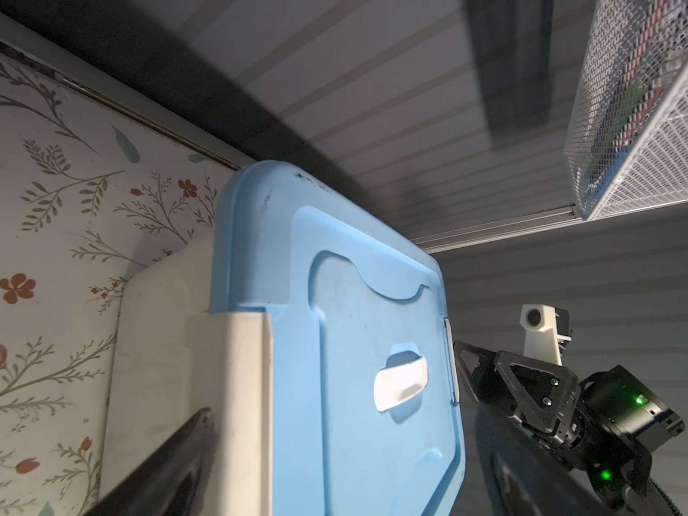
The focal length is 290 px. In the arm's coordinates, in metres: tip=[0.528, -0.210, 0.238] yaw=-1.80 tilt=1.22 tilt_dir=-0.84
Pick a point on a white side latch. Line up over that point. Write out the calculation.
White side latch: at (228, 403)
Going straight down, the gripper lands at: (264, 421)
Gap right in the image ≈ -0.015 m
Gap up in the image ≈ 0.007 m
Image right, in the arm's axes = (cos(yaw), sin(yaw)) = (cos(-1.80), sin(-1.80)) = (-0.227, -0.974)
Image up, in the arm's axes = (-sin(yaw), cos(yaw)) = (0.974, -0.227)
Move = gap right × image right + gap up × image up = -0.015 × (-0.227, -0.974) + 0.007 × (0.974, -0.227) = (0.010, 0.013) m
New position = tip + move = (0.528, -0.210) + (0.010, 0.013) = (0.538, -0.197) m
Distance to move = √(0.010² + 0.013²) = 0.016 m
Lined up before the move (within 0.02 m)? 0.016 < 0.02, so yes
